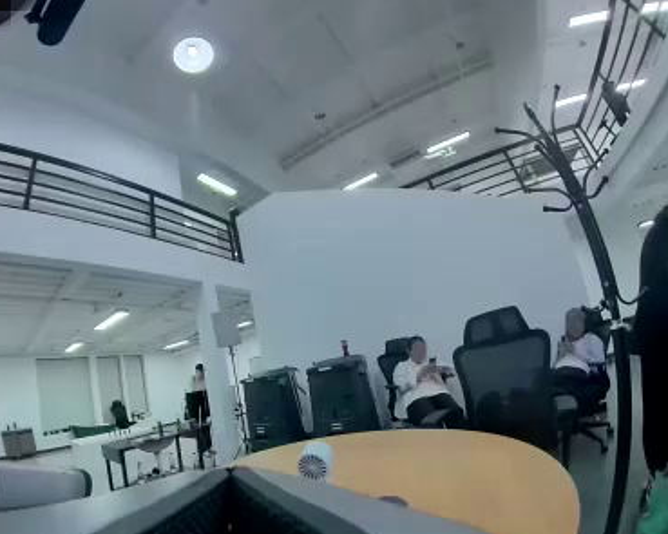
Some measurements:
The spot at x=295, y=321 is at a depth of 284.5 centimetres.
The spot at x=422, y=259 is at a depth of 253.1 centimetres.
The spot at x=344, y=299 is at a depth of 270.3 centimetres.
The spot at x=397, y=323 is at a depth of 246.6 centimetres.
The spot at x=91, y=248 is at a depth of 179.3 centimetres.
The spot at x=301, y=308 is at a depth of 286.0 centimetres.
